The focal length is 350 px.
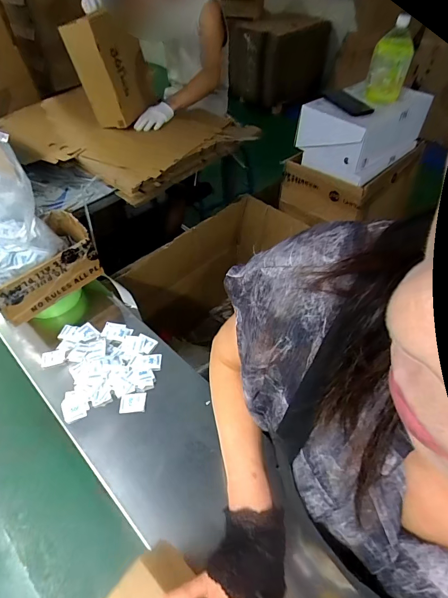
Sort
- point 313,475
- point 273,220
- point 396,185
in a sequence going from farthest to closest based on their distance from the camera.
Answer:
point 273,220
point 396,185
point 313,475

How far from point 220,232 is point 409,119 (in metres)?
0.70

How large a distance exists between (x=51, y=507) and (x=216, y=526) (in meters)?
0.26

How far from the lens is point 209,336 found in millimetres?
1597

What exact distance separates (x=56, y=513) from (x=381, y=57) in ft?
4.26

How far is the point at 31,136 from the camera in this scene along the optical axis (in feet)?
4.03

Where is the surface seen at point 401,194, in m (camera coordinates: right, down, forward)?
(0.611, -0.361, 1.192)

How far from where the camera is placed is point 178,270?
1344mm

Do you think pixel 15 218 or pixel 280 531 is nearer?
pixel 280 531

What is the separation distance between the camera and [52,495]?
1.823ft

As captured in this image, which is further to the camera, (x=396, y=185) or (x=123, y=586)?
(x=396, y=185)

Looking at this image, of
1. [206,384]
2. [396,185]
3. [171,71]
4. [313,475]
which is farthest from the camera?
[171,71]

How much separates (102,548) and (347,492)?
436mm

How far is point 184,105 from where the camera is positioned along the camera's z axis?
140.8 centimetres

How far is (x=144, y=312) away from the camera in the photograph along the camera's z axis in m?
1.36

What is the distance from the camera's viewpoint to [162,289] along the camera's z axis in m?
1.36

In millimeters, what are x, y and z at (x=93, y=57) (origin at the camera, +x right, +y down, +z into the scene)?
(-393, -728, 1045)

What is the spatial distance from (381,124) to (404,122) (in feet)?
0.39

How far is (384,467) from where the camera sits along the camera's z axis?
189 mm

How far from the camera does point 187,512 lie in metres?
0.53

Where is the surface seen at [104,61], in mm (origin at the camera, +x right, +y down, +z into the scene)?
(-367, -726, 1062)

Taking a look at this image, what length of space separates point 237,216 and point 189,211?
2.673 ft

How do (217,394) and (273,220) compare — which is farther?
(273,220)
